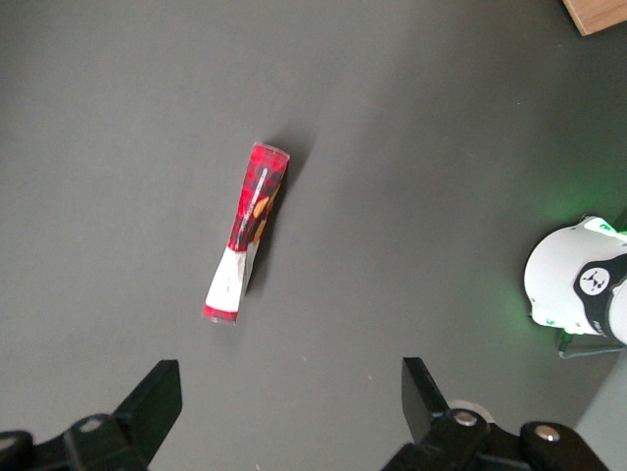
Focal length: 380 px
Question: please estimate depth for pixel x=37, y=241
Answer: As far as I can tell, pixel x=37, y=241 is 19.8 inches from the camera.

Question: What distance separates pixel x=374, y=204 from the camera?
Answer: The z-distance from the camera to pixel x=374, y=204 is 21.4 inches.

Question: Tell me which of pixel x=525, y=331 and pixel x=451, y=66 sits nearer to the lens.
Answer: Between pixel x=451, y=66 and pixel x=525, y=331, the nearer to the camera turns out to be pixel x=451, y=66.

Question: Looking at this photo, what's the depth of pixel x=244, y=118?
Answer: In camera coordinates, pixel x=244, y=118 has a depth of 19.5 inches.

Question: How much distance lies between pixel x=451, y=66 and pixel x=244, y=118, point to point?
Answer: distance from pixel x=451, y=66 to pixel x=244, y=118 is roughly 11.3 inches

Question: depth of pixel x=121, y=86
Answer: The z-distance from the camera to pixel x=121, y=86 is 18.5 inches.

